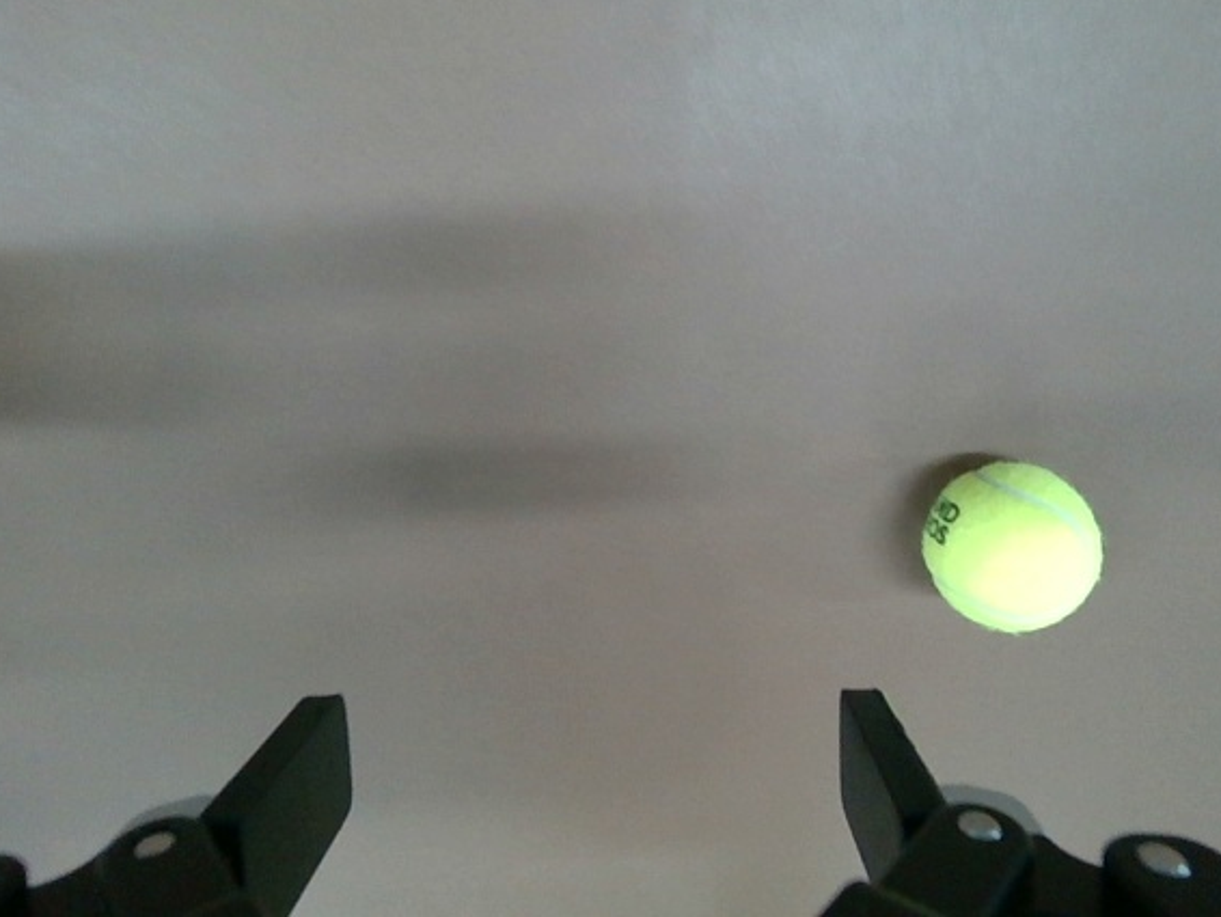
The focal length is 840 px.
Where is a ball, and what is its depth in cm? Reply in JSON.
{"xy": [1014, 544], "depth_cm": 32.3}
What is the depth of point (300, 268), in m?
0.345
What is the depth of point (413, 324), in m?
0.352
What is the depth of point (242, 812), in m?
0.114
